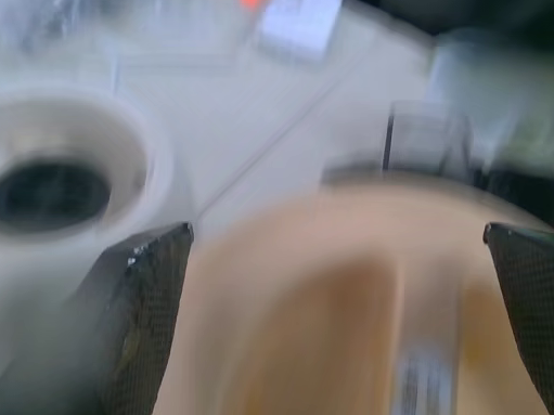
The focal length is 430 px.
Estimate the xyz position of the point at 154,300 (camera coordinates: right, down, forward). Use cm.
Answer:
(-2.2, 1.6, 7.6)

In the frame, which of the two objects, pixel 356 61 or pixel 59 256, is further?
pixel 356 61

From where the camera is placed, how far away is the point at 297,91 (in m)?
0.469

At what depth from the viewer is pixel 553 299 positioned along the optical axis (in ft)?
0.237

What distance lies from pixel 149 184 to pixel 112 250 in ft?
0.328

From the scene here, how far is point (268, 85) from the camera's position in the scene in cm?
46.7

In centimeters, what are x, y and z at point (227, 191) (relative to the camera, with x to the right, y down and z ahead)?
(-4.2, -1.4, 36.1)

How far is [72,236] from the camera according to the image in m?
0.151

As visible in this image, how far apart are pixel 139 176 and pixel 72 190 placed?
0.033m

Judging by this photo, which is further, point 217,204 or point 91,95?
point 217,204

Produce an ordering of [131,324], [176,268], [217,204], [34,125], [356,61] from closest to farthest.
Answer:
[131,324] < [176,268] < [34,125] < [217,204] < [356,61]

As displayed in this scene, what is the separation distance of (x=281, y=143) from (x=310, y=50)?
0.494 ft

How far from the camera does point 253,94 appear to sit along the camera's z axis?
45.0 centimetres

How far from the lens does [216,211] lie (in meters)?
0.345

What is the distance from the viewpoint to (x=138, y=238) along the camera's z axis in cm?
8.1

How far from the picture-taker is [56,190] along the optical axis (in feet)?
0.598

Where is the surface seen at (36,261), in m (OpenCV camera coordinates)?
(-0.079, 0.018, 0.143)

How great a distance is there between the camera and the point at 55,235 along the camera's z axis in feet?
0.517

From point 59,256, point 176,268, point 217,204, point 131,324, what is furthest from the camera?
point 217,204

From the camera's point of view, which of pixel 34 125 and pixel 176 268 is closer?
pixel 176 268

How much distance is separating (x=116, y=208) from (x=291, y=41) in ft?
1.256

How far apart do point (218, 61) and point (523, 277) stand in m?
0.444

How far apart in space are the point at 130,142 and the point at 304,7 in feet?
1.421
